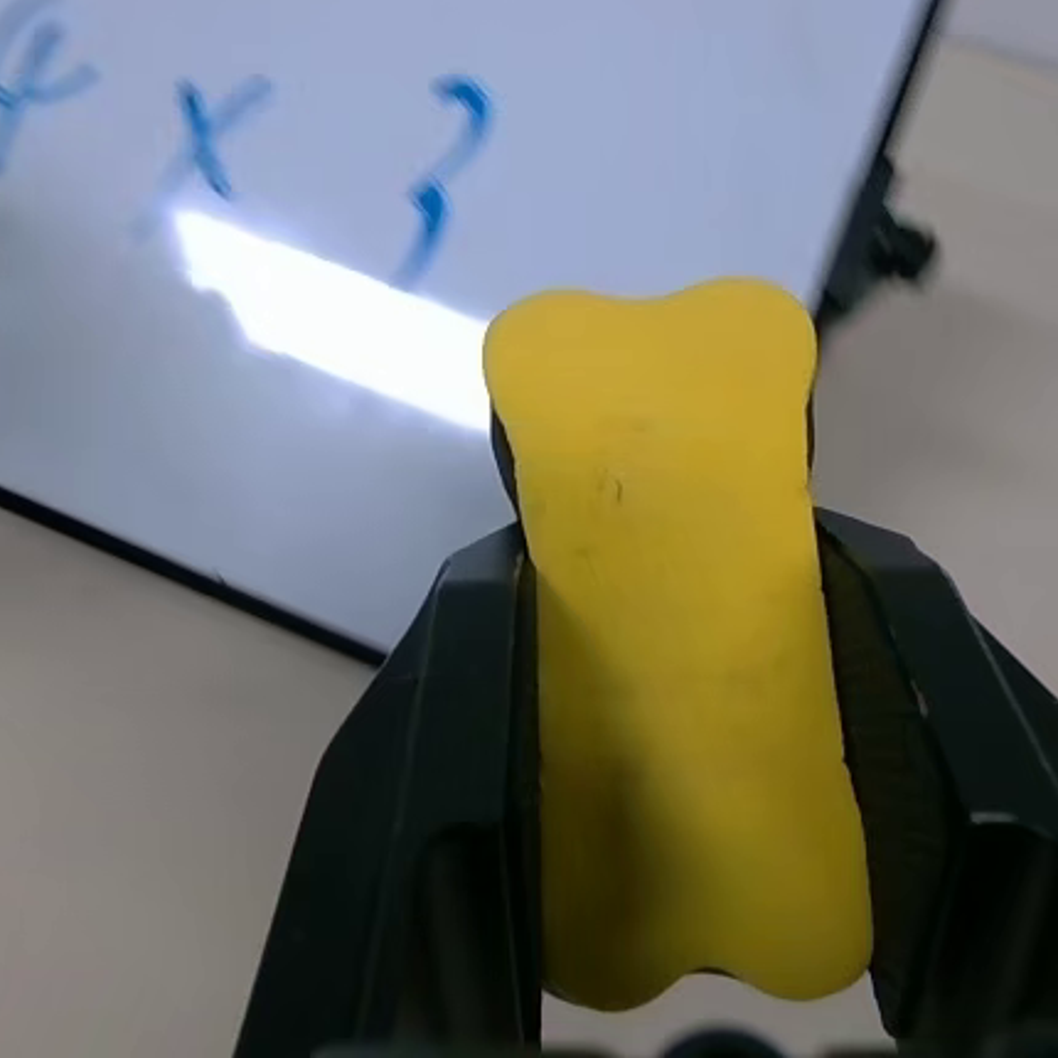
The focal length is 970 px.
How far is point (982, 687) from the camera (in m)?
0.068
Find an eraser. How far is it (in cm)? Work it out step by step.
Position in the image: (672, 640)
Endpoints: (644, 298), (711, 969)
Size in pixels = √((711 - 644)² + (969 - 298)²) = 674 px
True size ≈ 6.1 cm
Distance = focal length × true size / size in pixels = 970 × 6.1 / 674 = 8.8 cm
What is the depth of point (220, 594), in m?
0.210
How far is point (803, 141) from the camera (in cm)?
21.9
